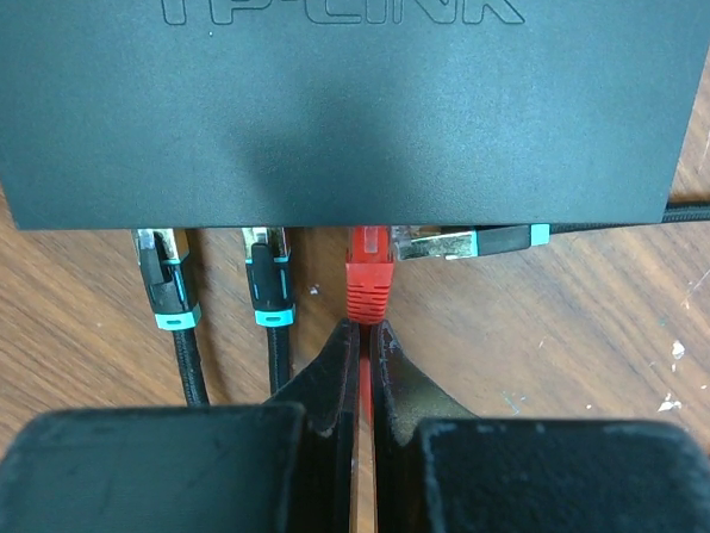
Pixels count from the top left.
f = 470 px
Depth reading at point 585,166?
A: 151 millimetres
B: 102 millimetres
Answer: B
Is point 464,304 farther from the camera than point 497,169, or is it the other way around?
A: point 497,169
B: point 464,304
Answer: B
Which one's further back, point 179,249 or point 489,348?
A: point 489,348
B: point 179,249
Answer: A
